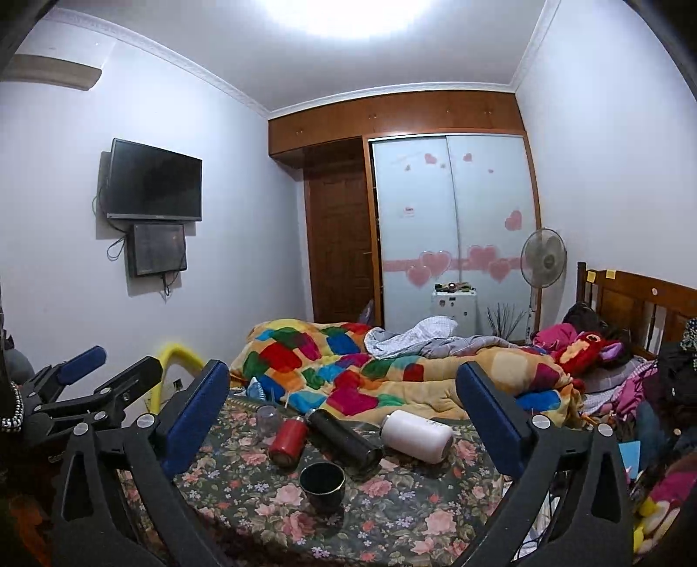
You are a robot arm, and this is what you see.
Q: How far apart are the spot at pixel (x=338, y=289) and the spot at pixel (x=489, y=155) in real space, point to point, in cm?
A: 225.0 centimetres
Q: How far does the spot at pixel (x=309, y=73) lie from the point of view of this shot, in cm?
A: 177.3 centimetres
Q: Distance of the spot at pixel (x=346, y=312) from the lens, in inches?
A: 128.8 inches
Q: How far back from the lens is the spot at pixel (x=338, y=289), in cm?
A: 326.1 centimetres
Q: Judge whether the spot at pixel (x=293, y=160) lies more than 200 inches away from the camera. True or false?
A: false
